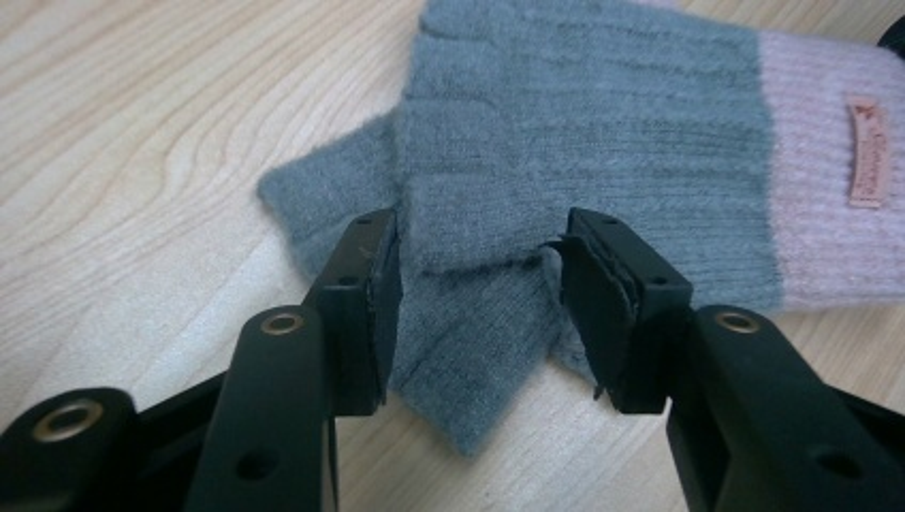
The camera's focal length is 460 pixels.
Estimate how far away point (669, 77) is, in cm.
13.0
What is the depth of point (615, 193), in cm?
11.4
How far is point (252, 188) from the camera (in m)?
0.132
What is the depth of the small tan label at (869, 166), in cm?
12.8
